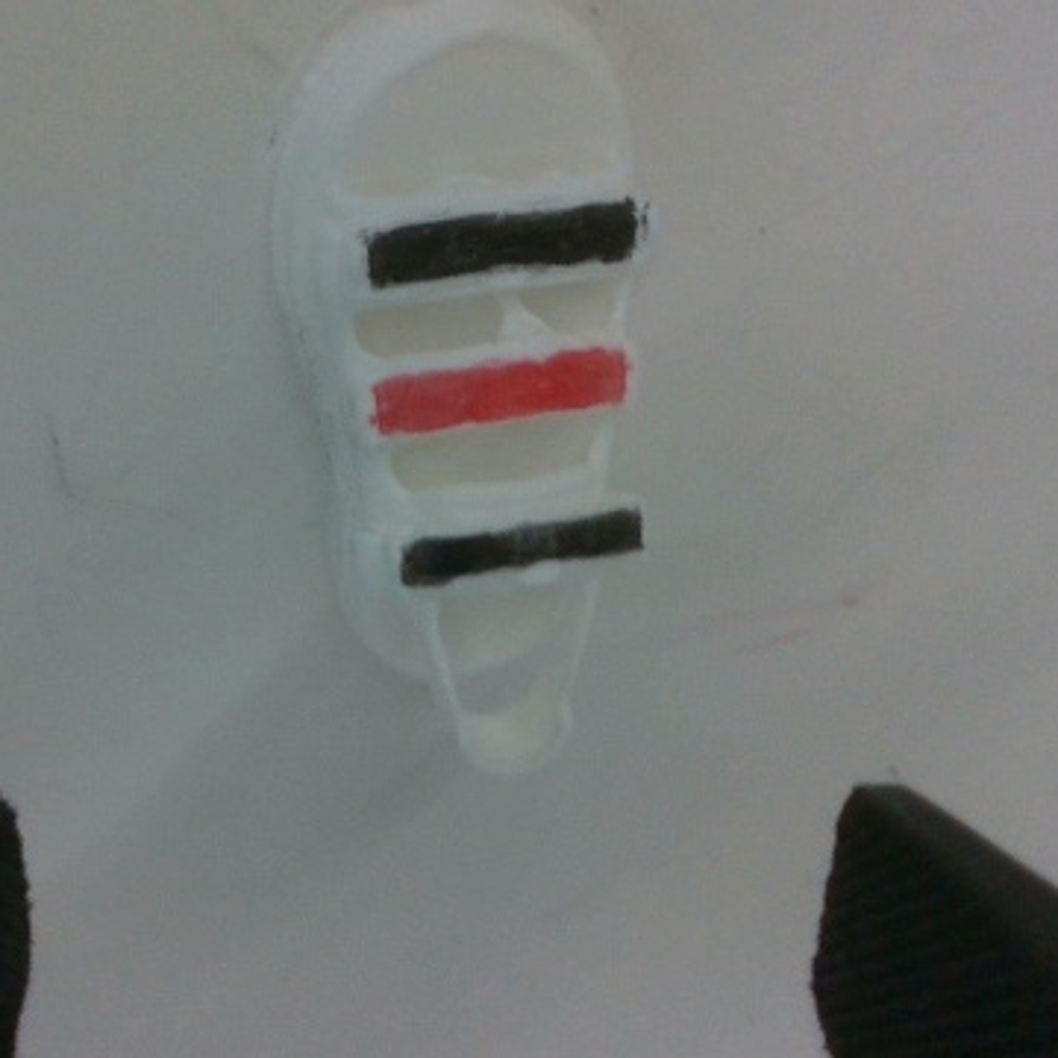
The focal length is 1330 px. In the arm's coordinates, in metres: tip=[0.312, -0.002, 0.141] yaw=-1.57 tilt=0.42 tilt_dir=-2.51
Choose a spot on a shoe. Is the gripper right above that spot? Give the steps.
Shoe: pixel (462, 371)
Where the gripper would land: (216, 248)
Gap right in the image ≈ 0.029 m
Gap up in the image ≈ -0.004 m
Image right, in the arm's axes = (cos(yaw), sin(yaw)) = (cos(-1.57), sin(-1.57)) = (0.001, -1.000)
Image up, in the arm's axes = (-sin(yaw), cos(yaw)) = (1.000, 0.001)
Move = gap right * image right + gap up * image up = 0.029 * (0.001, -1.000) + (-0.004) * (1.000, 0.001) = (-0.004, -0.029) m
Goal = tip + move = (0.312, -0.002) + (-0.004, -0.029) = (0.308, -0.031) m
Distance to move = sqrt((-0.004)^2 + (-0.029)^2) = 0.029 m
Lined up (within 0.02 m)? 0.029 >= 0.02, so no
